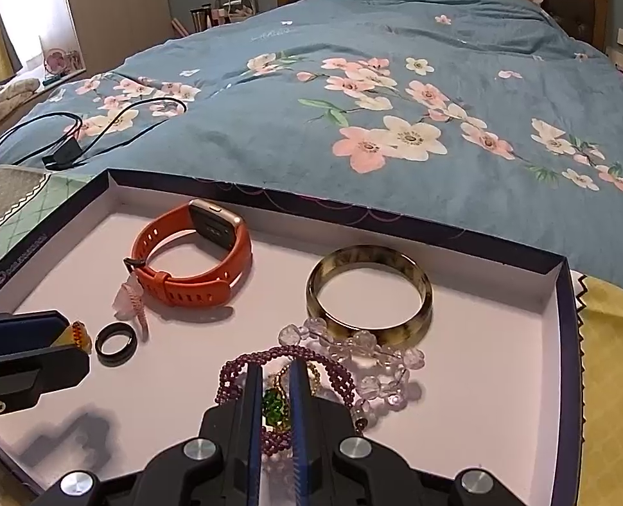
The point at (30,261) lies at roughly 8.0 inches from the camera.
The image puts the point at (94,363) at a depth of 6.6 inches.
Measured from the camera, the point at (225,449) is 3.1 inches away.
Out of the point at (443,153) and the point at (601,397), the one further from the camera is the point at (443,153).
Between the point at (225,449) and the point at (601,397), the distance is 6.8 inches.
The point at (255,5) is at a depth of 83.6 inches.
